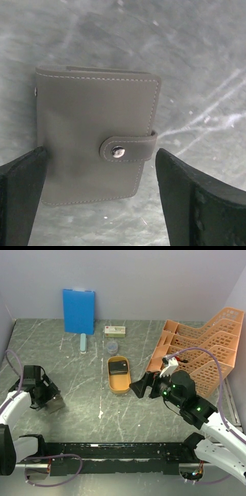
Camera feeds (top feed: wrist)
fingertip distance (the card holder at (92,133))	1.3 cm
